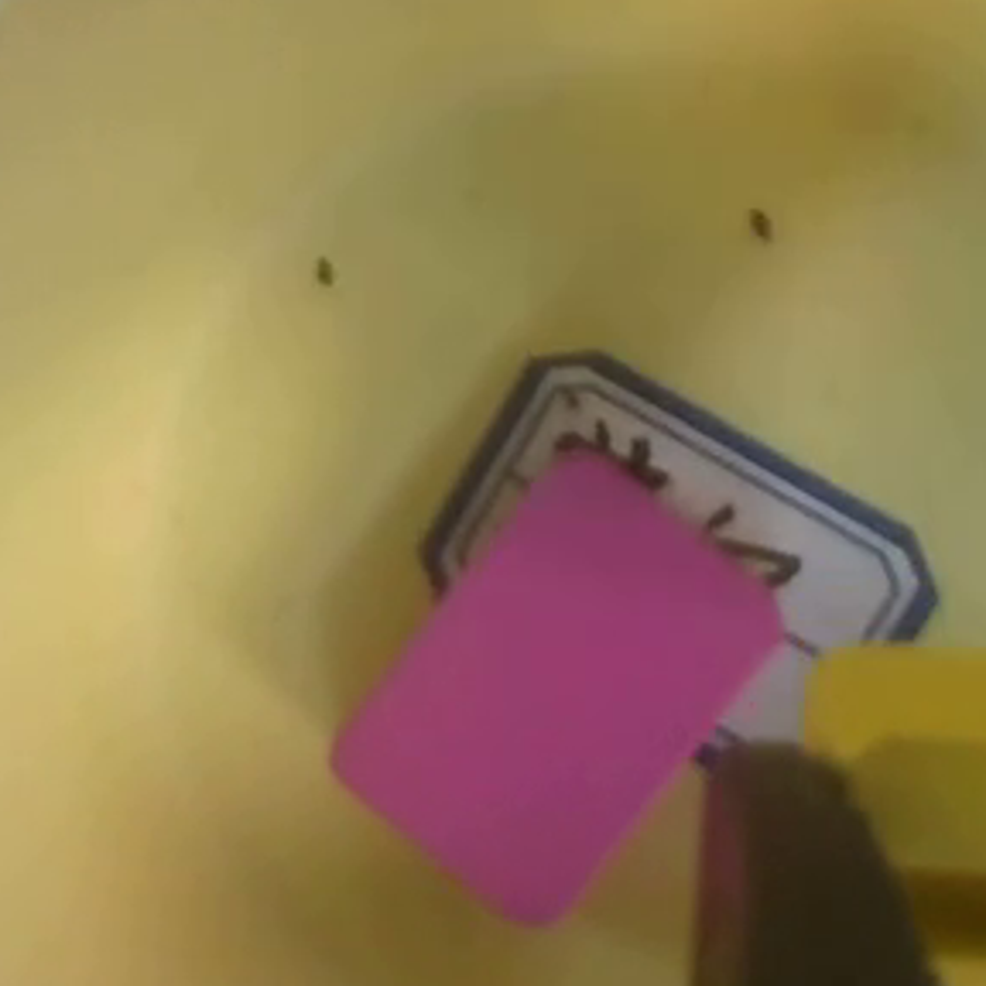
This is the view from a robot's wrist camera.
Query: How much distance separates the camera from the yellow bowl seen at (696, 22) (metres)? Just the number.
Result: 0.16
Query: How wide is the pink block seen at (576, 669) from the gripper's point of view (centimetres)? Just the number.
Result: 2
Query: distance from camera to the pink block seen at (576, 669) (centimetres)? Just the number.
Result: 16
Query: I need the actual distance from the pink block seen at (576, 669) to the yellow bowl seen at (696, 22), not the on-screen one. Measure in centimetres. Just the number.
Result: 5
